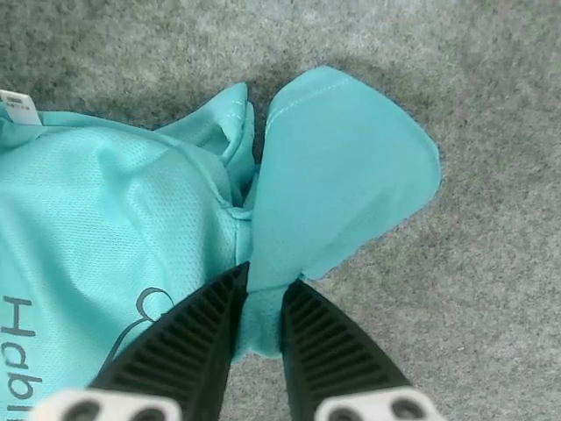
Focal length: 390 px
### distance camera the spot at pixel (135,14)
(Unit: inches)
About 6.7 in from the camera.

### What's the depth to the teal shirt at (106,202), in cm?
It's about 14.7 cm away.

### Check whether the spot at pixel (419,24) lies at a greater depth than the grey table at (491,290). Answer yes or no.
No

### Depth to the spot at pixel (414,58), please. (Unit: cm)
That's 18.2 cm.

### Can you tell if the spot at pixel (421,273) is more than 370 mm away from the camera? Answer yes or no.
No

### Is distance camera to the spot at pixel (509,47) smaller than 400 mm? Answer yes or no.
Yes

